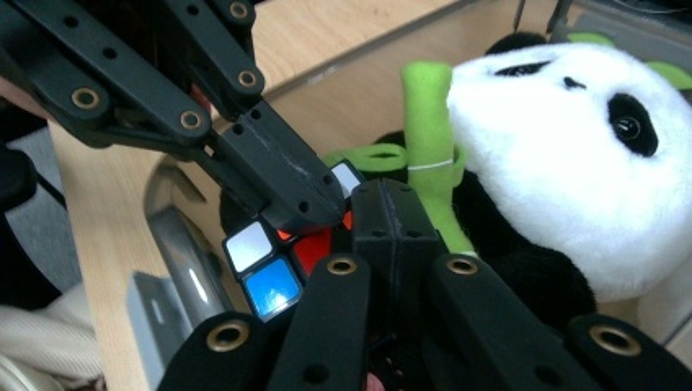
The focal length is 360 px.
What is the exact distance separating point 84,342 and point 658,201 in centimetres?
37.2

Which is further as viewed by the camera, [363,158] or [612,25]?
[612,25]

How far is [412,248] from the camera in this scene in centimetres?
7.6

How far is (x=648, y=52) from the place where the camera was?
16.8 centimetres

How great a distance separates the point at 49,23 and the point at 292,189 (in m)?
0.08

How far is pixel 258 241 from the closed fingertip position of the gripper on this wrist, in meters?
0.04

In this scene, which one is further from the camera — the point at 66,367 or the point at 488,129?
the point at 66,367

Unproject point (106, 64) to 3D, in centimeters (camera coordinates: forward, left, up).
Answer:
(9.5, 6.4, 3.5)

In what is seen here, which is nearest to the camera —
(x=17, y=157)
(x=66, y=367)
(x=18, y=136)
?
(x=66, y=367)

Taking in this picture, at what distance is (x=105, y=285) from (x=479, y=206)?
0.856 ft

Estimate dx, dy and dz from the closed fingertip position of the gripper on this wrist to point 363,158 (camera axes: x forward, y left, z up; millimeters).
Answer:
(17, 2, 20)

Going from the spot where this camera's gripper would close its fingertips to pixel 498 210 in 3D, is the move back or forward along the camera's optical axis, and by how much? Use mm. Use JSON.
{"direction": "forward", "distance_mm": 31}

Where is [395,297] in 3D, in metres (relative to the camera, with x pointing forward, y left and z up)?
(0.080, -0.011, -0.023)

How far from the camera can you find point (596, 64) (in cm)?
15.4

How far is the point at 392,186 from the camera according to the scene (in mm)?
98

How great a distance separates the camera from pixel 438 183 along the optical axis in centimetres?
13.0

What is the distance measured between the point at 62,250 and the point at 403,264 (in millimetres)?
1287

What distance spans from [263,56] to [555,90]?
35.5cm

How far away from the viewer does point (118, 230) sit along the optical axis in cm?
28.4

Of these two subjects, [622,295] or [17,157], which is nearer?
[622,295]

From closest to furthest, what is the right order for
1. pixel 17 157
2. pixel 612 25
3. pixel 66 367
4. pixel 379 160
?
pixel 379 160 < pixel 612 25 < pixel 66 367 < pixel 17 157

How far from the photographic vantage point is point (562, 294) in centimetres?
10.9

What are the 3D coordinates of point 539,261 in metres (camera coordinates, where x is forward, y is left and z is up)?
(0.128, -0.070, -0.024)

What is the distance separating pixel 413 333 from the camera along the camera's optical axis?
0.272 ft

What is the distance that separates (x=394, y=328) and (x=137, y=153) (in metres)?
0.34

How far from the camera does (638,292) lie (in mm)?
137

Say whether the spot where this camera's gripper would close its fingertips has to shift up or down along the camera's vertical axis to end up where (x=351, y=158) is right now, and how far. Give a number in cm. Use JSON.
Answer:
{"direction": "up", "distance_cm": 2.0}
